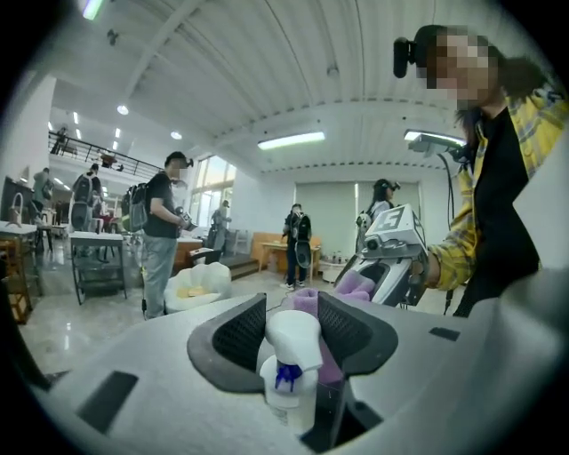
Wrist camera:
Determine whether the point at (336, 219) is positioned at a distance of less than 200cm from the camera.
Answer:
no
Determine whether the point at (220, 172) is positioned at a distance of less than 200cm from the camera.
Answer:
no
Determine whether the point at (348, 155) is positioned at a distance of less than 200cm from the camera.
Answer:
no
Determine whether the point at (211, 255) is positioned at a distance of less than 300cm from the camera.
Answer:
yes
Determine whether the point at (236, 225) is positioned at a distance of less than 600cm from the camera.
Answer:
yes
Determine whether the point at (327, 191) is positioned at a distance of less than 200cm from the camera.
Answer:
no
